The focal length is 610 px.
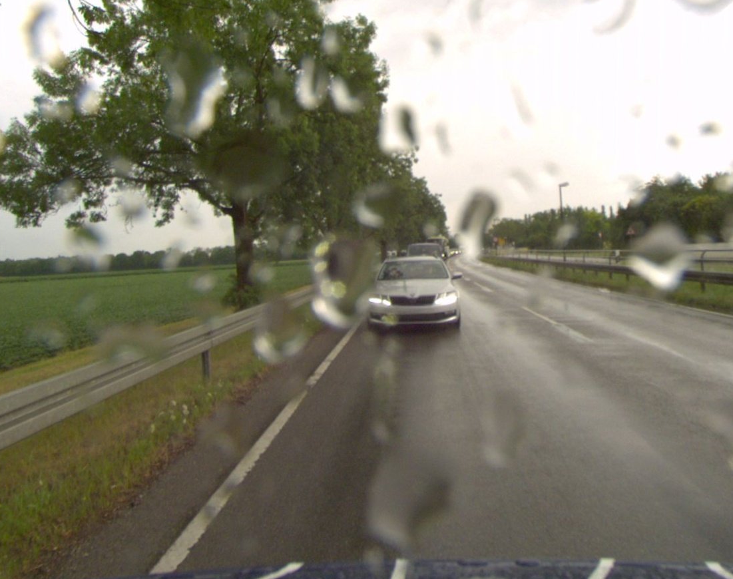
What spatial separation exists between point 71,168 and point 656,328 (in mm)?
17224

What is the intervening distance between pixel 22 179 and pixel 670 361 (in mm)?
16416

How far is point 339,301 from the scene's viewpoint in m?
18.9

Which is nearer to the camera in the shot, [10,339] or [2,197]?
[2,197]

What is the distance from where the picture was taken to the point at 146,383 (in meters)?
5.69

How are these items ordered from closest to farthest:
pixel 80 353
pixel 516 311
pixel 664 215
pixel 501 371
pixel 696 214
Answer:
pixel 501 371
pixel 516 311
pixel 80 353
pixel 696 214
pixel 664 215

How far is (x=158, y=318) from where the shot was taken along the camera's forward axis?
28708 millimetres

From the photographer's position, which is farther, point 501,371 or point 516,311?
point 516,311

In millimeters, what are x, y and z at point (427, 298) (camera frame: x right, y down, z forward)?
(1175, 155, 11279)

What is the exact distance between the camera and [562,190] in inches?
1396

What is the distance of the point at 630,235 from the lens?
54.4m

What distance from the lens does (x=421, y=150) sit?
41.9 metres

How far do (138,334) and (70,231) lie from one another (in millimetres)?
4929

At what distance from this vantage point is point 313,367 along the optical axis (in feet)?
29.4

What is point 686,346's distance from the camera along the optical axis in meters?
9.24

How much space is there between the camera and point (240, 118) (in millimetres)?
20925

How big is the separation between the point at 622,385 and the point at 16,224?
17.7 metres

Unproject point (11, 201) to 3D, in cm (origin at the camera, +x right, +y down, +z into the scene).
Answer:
(-926, -235, 1643)

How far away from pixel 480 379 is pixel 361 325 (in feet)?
20.4

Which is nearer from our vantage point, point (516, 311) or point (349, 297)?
point (516, 311)

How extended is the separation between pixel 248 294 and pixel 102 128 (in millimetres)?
6949

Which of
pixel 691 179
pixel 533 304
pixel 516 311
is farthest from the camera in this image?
pixel 691 179

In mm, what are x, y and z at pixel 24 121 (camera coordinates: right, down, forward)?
(-8906, -4435, 16279)
